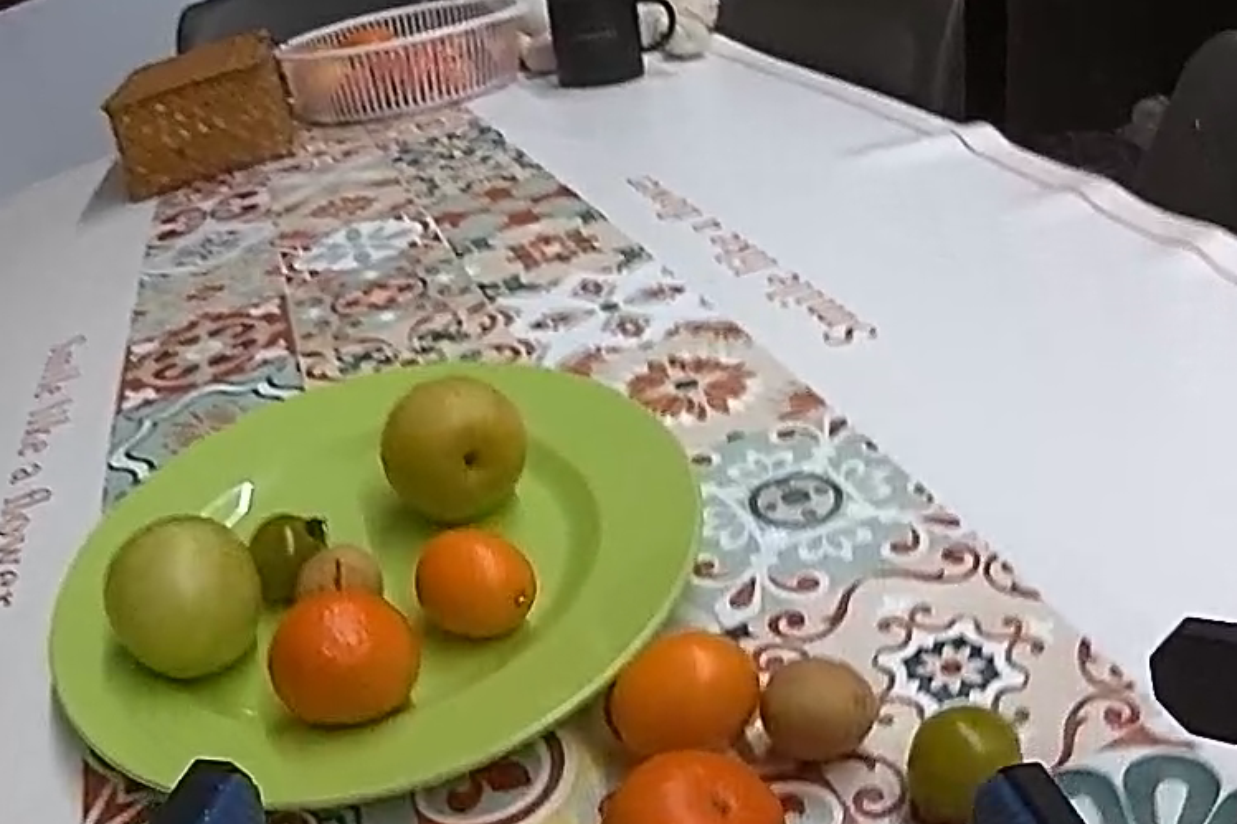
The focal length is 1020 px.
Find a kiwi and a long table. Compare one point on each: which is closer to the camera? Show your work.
Kiwi: at (819, 705), depth ~ 23.8 cm
Long table: at (1042, 303), depth ~ 44.3 cm
Comparison: 23.8 < 44.3
Closer: kiwi
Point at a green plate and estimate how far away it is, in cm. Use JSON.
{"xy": [610, 535], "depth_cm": 31.7}
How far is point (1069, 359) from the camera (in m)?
0.399
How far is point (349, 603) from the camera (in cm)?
26.2
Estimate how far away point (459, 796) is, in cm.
25.6
